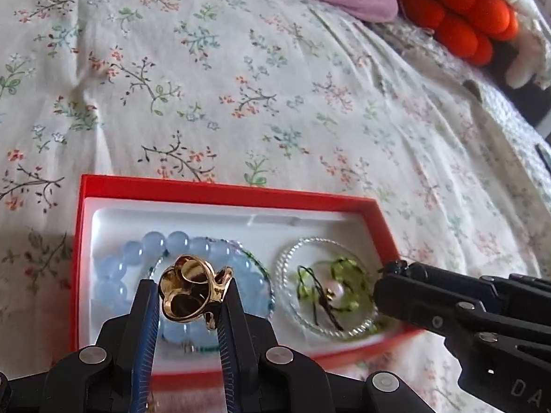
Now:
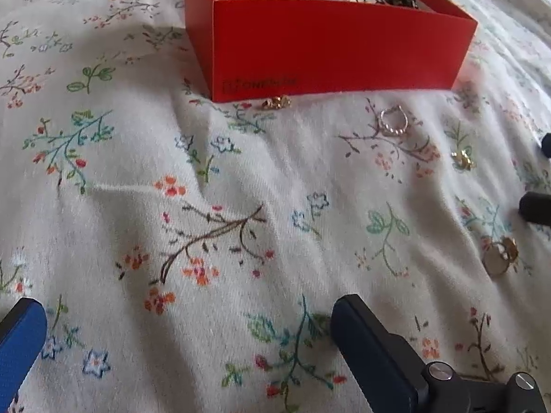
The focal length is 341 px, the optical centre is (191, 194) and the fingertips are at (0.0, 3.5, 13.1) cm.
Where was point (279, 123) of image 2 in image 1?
out of view
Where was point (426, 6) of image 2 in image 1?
[374, 270]
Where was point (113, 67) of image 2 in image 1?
out of view
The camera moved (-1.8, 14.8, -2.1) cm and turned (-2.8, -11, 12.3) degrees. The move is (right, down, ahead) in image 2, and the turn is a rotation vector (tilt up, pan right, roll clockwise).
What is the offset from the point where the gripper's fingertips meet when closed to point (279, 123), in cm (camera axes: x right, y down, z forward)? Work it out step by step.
In image 1: out of view, so can't triangulate
Depth: about 16.0 cm
Right of the camera: about 4.3 cm
Down from the camera: about -3.5 cm
Offset = (right, down, depth) - fingertips = (4.3, -3.5, 16.0) - (0.0, 3.5, 13.1) = (4.3, -7.0, 2.9) cm
Between the fingers? no
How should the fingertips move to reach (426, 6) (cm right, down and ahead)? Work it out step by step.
In image 1: (374, 270)
Lens distortion: too large to triangulate
Depth: about 17.9 cm
Right of the camera: about 17.4 cm
Down from the camera: about -13.9 cm
Offset = (right, down, depth) - fingertips = (17.4, -13.9, 17.9) - (0.0, 3.5, 13.1) = (17.4, -17.4, 4.8) cm
Between the fingers? no
